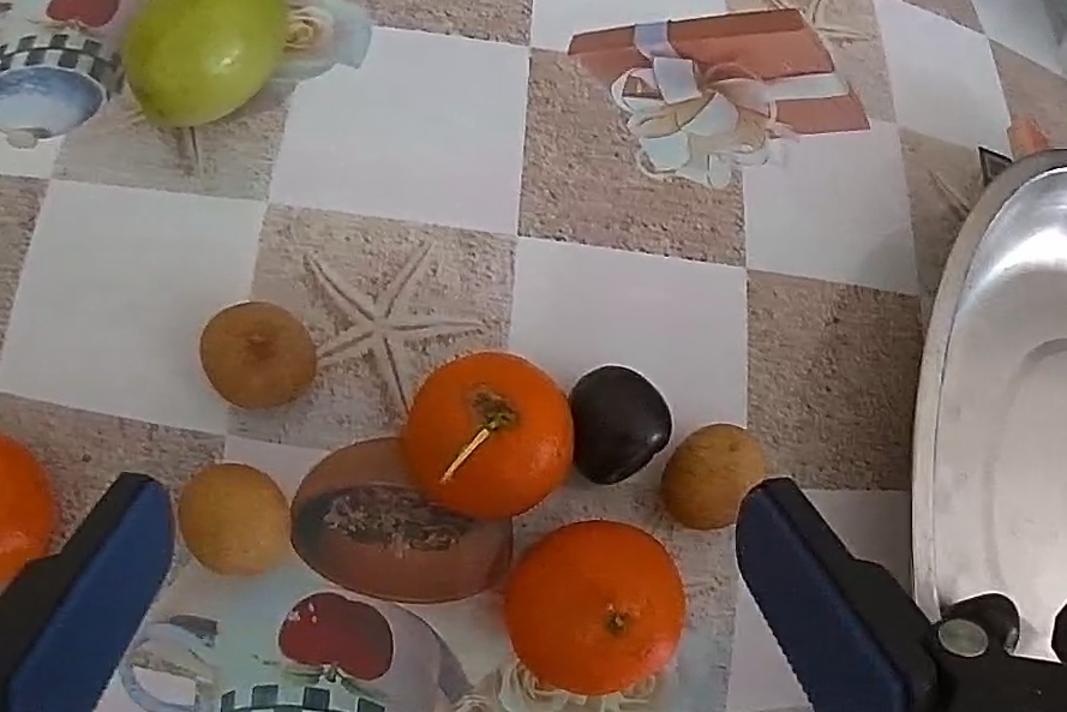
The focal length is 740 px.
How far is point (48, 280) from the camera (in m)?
0.177
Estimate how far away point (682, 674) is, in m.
0.159
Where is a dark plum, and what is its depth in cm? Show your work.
Pixel: (617, 425)
Edges: (617, 365), (625, 479)
Size in pixels = √((625 − 617)² + (479 − 365)²) = 114 px
Physical size ≈ 2.6 cm
Depth = focal length × physical size ÷ size in pixels = 740 × 2.6 ÷ 114 = 16.9 cm
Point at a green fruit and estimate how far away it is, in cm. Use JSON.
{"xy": [205, 43], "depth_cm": 16.9}
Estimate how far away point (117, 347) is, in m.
0.174
